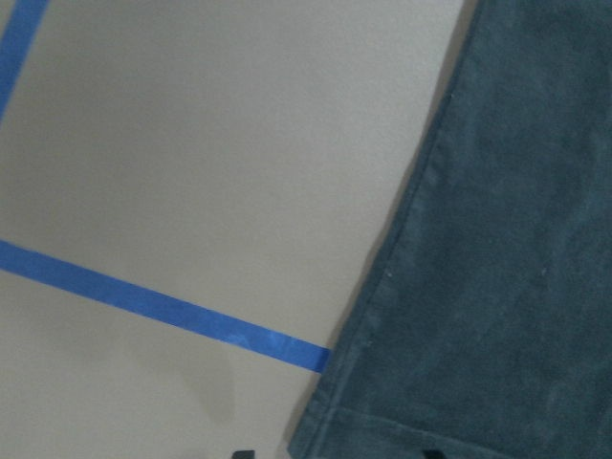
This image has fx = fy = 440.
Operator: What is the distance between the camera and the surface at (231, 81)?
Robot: 7.6 in
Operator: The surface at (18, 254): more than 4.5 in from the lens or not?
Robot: Yes
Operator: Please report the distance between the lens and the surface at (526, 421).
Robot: 9.0 in
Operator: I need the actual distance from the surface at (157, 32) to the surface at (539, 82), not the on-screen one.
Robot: 7.1 in
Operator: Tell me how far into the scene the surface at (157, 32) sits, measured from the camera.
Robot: 7.4 in
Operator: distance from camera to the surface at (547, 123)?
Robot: 8.7 in
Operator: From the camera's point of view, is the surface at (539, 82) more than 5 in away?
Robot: Yes
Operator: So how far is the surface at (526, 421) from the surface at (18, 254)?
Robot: 9.9 in
